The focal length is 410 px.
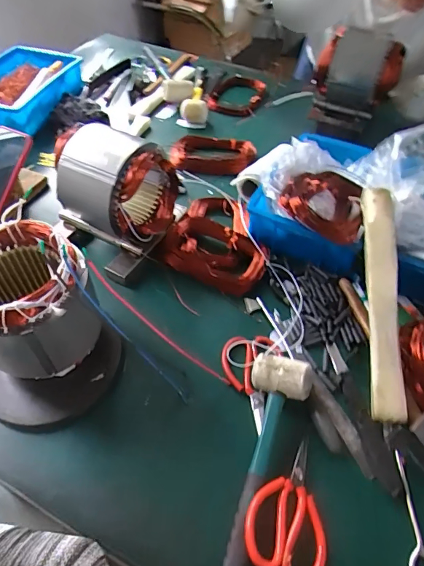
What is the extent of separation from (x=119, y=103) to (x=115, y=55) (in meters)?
0.320

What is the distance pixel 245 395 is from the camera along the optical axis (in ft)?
1.838

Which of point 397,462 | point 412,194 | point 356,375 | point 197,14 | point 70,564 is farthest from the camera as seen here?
point 197,14

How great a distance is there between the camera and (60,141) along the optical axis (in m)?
0.637

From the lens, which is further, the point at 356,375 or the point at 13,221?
the point at 356,375

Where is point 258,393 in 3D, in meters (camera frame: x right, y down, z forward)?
(0.062, 0.149, 0.553)

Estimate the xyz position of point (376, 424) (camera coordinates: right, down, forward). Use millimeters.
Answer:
(211, 181, 527)

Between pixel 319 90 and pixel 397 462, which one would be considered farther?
pixel 319 90

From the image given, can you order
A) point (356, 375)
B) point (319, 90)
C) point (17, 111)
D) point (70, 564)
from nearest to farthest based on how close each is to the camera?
1. point (70, 564)
2. point (356, 375)
3. point (17, 111)
4. point (319, 90)

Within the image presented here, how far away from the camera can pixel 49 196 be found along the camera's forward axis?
82.2 cm

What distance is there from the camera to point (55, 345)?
0.507 meters

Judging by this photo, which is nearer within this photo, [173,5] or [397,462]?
[397,462]

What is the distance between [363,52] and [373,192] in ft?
1.867

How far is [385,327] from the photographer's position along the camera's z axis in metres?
0.556

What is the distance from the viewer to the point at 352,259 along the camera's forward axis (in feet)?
2.169

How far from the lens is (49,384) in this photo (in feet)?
1.816

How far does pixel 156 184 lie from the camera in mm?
688

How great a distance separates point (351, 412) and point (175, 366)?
0.243m

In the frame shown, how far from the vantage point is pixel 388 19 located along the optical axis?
109.2cm

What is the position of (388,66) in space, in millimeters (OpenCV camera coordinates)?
(403, -494, 936)

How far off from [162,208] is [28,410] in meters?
0.367

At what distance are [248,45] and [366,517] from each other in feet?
7.421

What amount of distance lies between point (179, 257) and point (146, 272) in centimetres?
7.6
